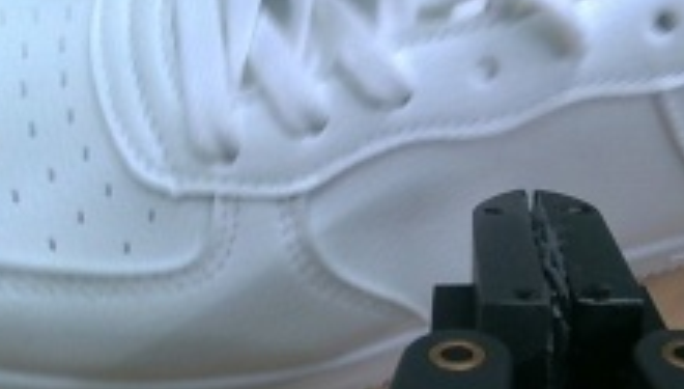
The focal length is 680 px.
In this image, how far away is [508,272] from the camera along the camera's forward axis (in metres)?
0.084

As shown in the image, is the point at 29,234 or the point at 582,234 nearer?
the point at 582,234

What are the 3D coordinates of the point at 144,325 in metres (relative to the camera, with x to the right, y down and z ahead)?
(-0.039, 0.027, 0.144)

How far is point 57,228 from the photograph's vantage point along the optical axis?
14.8 cm

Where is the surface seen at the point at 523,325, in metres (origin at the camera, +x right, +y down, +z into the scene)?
(0.021, 0.015, 0.077)

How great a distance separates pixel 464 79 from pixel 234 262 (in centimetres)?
5.9

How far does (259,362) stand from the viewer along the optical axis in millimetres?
151

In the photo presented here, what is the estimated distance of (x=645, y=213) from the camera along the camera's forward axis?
0.493 feet

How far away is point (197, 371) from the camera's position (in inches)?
5.95

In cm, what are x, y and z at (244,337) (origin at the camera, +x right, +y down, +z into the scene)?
(-2.0, 3.0, 14.6)

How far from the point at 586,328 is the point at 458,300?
0.020m

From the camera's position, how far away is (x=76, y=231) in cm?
14.8

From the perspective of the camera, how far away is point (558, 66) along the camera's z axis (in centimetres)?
13.1

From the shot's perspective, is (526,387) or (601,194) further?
(601,194)

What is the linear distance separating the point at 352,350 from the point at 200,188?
0.157ft

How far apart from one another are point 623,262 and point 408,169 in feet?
0.197

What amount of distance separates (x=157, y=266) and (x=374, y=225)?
0.044 m

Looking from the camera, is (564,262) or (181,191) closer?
(564,262)

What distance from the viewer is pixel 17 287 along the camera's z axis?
14.6cm

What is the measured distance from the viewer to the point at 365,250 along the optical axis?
143mm
